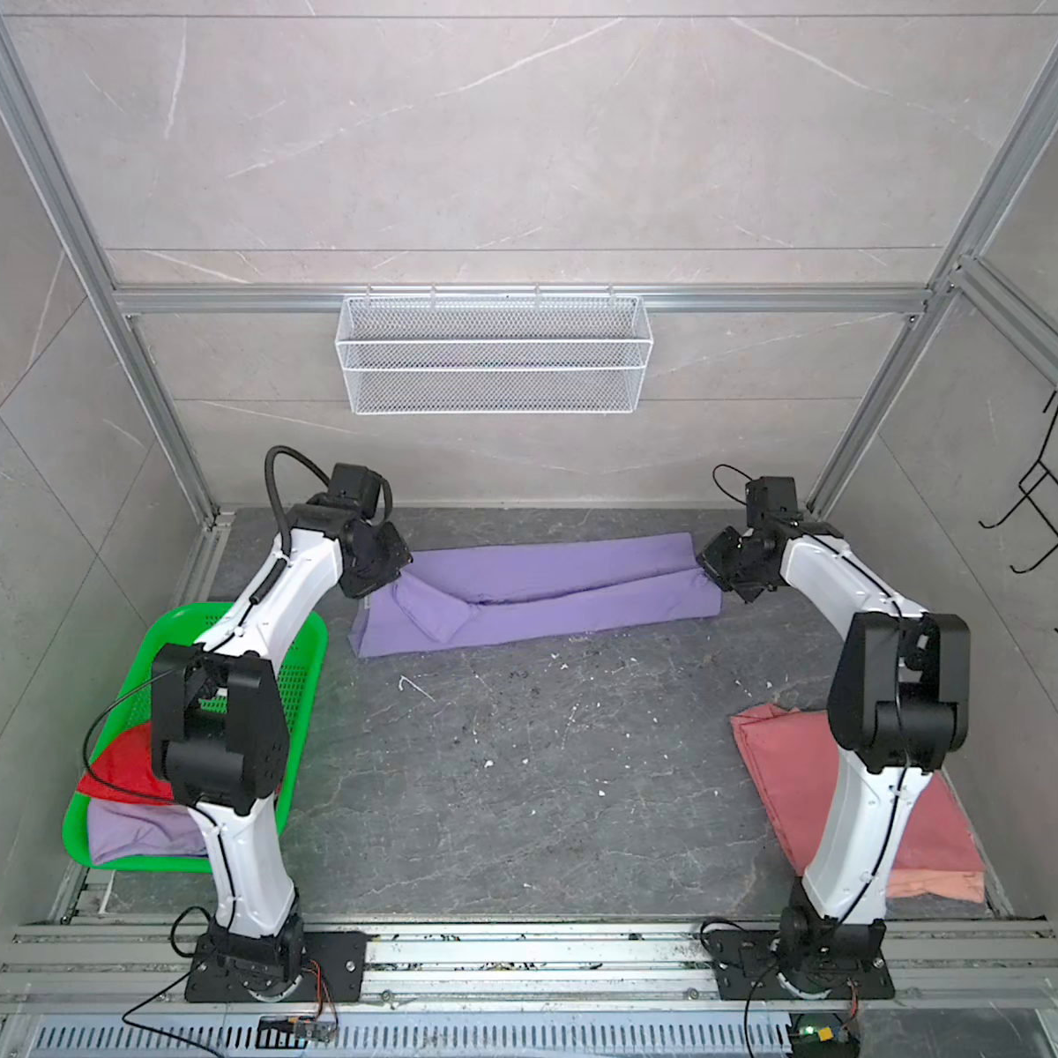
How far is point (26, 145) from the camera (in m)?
0.77
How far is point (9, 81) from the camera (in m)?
0.72
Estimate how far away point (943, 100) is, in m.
0.76
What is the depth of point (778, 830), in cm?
83.0
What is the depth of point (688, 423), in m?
1.12
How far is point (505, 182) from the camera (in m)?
0.83
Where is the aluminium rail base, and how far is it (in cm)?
(64, 995), 73.9 cm
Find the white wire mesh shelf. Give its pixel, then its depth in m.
(592, 361), 0.898 m
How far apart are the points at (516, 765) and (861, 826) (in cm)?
44.0
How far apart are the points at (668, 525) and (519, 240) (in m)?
0.58
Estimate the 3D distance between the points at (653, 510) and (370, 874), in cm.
79.5
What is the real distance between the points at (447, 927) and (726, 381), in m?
0.91
